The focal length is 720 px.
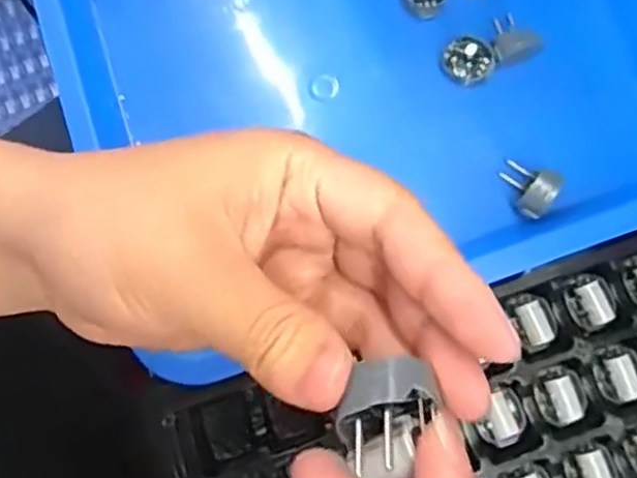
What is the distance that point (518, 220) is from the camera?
0.390 m

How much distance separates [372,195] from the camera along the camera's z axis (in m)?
0.201

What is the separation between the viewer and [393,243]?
193 mm

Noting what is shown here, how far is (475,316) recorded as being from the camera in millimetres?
181

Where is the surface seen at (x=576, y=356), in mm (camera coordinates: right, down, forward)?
(127, 56, 370)

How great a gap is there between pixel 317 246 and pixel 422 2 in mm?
235

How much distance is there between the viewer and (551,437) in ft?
1.211

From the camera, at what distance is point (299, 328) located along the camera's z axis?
195mm

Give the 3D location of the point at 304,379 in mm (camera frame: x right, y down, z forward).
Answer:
(-4, 35, 192)

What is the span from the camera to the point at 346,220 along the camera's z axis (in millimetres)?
202

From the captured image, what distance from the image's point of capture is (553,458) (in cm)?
36.3

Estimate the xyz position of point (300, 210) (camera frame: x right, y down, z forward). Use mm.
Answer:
(-5, -9, 213)

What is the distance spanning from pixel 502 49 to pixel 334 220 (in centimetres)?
23.3

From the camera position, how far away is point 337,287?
233 mm
